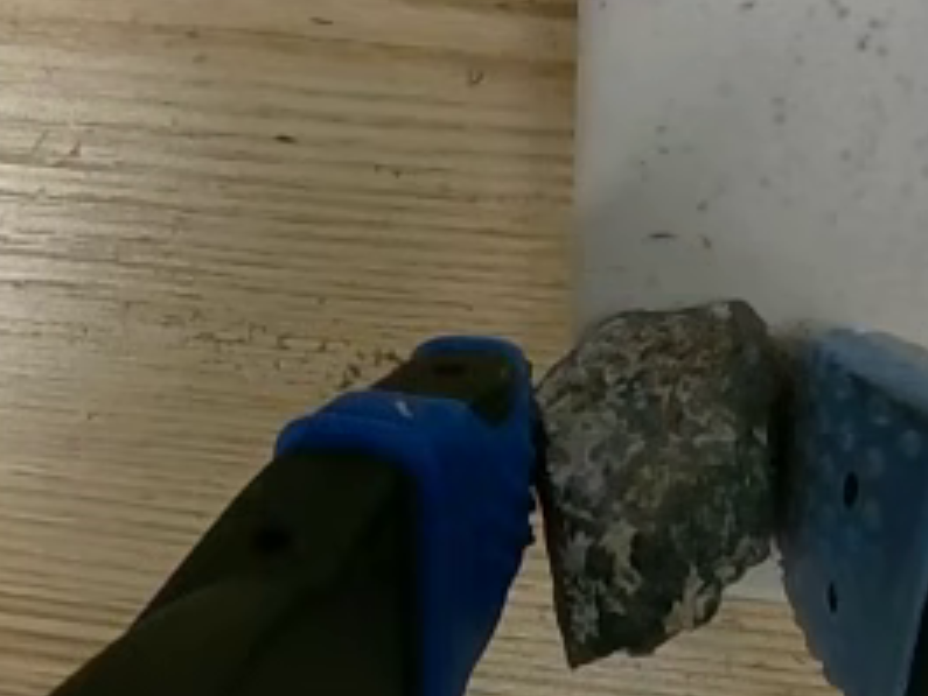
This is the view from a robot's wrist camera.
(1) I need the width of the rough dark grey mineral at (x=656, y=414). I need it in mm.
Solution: 22 millimetres.
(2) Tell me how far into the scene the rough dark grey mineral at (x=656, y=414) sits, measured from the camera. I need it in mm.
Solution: 124 millimetres.
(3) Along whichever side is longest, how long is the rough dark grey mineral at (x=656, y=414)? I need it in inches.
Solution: 1.2 inches.
